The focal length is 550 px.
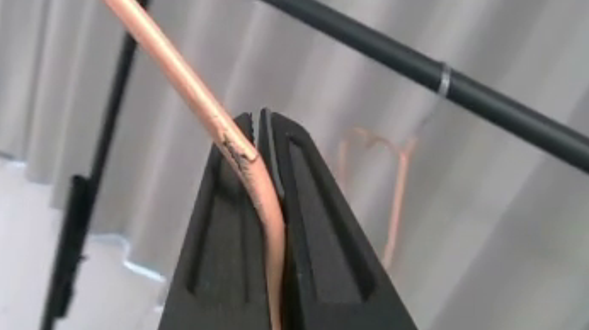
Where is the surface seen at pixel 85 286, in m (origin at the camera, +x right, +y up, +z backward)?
(-0.617, -0.361, -1.574)

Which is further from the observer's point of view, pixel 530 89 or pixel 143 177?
pixel 143 177

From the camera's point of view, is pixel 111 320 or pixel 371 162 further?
pixel 111 320

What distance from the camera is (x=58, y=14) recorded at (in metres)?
1.597

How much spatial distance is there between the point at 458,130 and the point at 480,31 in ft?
0.631

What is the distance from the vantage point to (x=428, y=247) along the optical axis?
48.01 inches

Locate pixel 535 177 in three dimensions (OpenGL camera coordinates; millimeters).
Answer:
(422, -21, -1055)

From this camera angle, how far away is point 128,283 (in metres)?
1.671

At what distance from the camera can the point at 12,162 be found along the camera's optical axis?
1.899 metres

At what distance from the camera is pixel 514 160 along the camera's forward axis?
107.7 centimetres

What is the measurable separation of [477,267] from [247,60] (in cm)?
67.9

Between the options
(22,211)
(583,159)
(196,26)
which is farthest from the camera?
(22,211)

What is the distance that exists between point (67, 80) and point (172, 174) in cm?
47.1

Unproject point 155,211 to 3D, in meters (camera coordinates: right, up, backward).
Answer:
(-0.426, -0.142, -1.655)

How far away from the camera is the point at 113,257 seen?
5.675 ft

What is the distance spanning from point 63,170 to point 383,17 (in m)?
1.158

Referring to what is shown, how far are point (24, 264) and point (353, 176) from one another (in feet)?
3.311

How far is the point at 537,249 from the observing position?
3.556 ft

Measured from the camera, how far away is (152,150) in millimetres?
1605

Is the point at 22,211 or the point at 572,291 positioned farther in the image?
the point at 22,211

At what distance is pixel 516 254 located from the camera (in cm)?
110.8

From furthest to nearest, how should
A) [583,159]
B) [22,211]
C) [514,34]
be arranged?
[22,211] → [514,34] → [583,159]

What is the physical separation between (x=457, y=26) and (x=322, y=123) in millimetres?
357
